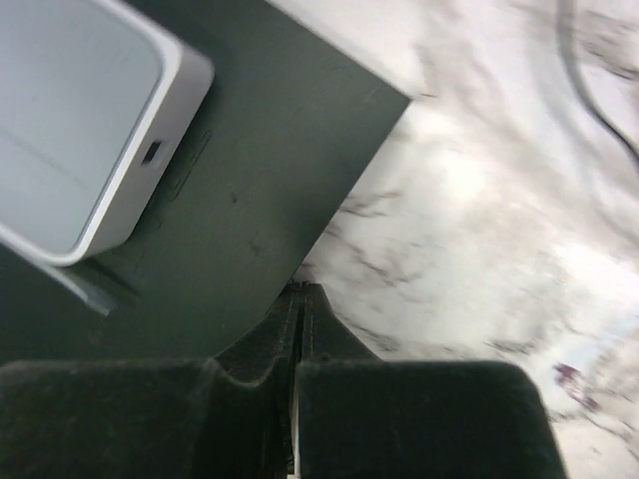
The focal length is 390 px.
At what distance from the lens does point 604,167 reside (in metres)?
0.134

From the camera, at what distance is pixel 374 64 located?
0.133 meters

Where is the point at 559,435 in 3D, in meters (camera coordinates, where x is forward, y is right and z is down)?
(0.157, 0.096, 0.079)

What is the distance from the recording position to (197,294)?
13.3 cm

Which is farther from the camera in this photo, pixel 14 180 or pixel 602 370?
pixel 602 370

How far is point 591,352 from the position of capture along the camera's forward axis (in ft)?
0.487

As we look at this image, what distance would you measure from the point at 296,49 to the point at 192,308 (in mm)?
91

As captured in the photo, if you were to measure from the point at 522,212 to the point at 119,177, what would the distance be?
13.1 centimetres

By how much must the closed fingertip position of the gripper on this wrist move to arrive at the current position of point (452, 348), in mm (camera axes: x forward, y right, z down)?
(4, 57, 22)

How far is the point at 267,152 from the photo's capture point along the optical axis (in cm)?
12.3

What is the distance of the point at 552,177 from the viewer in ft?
0.446

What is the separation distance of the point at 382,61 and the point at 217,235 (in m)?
0.081

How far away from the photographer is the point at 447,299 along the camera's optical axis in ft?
0.489

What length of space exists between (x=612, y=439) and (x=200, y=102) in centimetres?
19.9

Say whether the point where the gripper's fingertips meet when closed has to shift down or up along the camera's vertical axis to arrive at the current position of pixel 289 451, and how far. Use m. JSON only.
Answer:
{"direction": "down", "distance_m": 0.019}

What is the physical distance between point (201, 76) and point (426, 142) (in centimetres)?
7.7

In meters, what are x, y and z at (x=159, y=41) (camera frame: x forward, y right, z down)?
(0.094, -0.040, -0.049)

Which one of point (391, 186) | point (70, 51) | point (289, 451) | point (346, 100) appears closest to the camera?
point (289, 451)

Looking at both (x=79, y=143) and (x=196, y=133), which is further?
(x=196, y=133)

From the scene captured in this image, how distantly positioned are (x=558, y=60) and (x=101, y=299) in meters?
0.174

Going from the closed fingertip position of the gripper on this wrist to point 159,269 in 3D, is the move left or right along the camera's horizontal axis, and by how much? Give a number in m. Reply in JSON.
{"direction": "left", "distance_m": 0.049}

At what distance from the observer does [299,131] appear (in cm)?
12.2

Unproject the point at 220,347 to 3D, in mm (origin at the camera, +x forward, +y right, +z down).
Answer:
(139, -36, 37)

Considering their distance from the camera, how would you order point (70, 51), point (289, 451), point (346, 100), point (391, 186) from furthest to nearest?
point (391, 186) > point (346, 100) > point (70, 51) > point (289, 451)

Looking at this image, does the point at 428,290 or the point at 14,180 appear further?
the point at 428,290

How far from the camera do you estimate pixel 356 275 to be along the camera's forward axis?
150 mm

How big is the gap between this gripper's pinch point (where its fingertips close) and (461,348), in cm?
6.5
